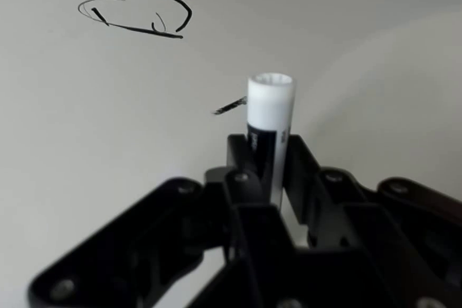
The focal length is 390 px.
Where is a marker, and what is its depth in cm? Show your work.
Position in the image: (271, 95)
Edge pixels: (247, 137), (287, 141)
Span in the image = √((287 - 247)² + (141 - 137)²) = 40 px
True span ≈ 1.6 cm
Distance = focal length × true span / span in the image = 390 × 1.6 / 40 = 15.6 cm
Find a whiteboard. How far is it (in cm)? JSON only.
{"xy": [31, 109], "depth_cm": 25.8}
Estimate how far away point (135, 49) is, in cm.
31.2
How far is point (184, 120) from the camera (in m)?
0.267
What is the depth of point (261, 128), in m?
0.149
